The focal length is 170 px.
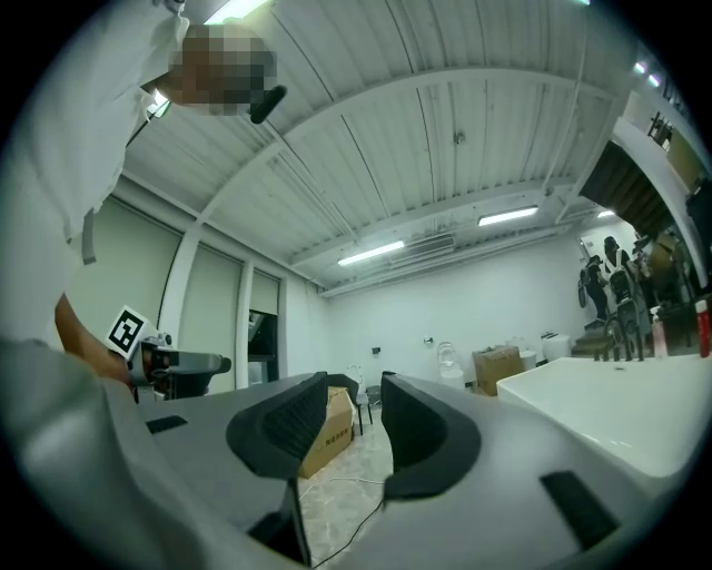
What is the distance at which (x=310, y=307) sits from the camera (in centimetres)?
360.8

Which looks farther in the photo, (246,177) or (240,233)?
(240,233)

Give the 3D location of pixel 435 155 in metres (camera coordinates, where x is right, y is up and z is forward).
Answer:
(0.890, 1.510, 1.535)

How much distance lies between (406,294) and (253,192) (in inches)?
132.05

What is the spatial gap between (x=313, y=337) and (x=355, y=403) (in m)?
1.91

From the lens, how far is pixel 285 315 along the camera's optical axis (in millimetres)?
2879

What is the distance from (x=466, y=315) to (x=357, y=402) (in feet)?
8.69

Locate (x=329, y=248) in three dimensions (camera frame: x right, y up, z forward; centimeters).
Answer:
(-46.4, 63.7, 273.7)

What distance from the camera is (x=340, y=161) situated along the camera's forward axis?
1.58m

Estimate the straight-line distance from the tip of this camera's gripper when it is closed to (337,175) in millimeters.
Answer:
2125

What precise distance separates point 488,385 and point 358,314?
293.4 cm

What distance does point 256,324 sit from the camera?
104.57 inches

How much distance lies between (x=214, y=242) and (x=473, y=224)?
4.20 meters

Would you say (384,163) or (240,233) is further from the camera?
(240,233)

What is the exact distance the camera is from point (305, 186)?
5.928 ft

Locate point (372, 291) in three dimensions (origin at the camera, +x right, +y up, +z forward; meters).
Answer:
(0.346, -0.097, 4.019)

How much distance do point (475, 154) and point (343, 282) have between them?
363.9 centimetres

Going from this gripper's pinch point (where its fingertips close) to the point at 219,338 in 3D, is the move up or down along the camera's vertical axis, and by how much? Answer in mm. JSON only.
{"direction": "down", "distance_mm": 639}

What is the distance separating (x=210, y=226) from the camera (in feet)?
6.30

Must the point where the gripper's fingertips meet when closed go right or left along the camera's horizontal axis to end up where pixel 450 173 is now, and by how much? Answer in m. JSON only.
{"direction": "right", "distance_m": 1.189}

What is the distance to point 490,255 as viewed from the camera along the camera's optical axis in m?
3.11

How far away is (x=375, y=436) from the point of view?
159.1cm

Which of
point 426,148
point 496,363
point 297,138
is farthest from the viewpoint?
point 496,363

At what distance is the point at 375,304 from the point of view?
3.88m

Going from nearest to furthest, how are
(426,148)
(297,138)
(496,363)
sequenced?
(297,138) → (426,148) → (496,363)

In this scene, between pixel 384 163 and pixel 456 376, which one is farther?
pixel 456 376

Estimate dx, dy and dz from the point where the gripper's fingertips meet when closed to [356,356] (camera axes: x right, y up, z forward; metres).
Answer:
(-0.020, -1.533, 3.557)
